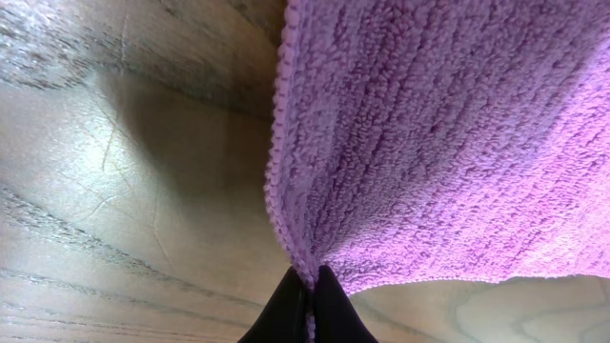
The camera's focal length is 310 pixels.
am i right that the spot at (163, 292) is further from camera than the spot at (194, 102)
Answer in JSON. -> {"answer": true}
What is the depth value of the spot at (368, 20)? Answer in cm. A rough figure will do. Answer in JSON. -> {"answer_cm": 6}
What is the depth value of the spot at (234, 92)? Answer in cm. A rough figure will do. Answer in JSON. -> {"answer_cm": 7}
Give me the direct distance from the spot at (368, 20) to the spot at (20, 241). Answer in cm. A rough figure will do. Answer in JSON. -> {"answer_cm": 10}
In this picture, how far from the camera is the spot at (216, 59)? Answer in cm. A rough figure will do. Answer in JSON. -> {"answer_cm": 6}
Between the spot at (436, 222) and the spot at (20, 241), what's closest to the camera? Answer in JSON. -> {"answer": "spot at (20, 241)"}
